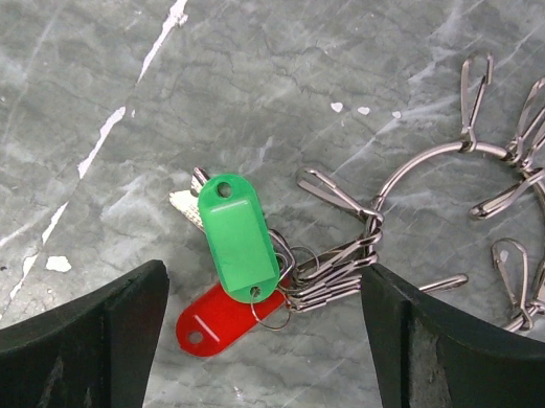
**Question:** If the gripper stays put, must the red key near x=211, y=331 move to the right to align with it?
a) Yes b) No
**Answer:** a

**Question:** If we want the gripper farther from the green key near x=239, y=234, do we nudge it right or left?
a) right b) left
**Answer:** a

